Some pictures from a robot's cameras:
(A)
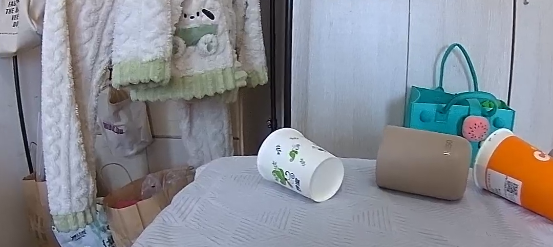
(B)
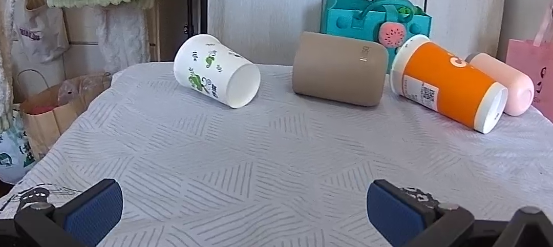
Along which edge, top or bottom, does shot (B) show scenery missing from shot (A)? bottom
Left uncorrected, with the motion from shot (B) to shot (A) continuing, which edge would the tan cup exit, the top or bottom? bottom
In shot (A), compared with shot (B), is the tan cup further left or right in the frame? right
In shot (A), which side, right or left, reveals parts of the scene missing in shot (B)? left
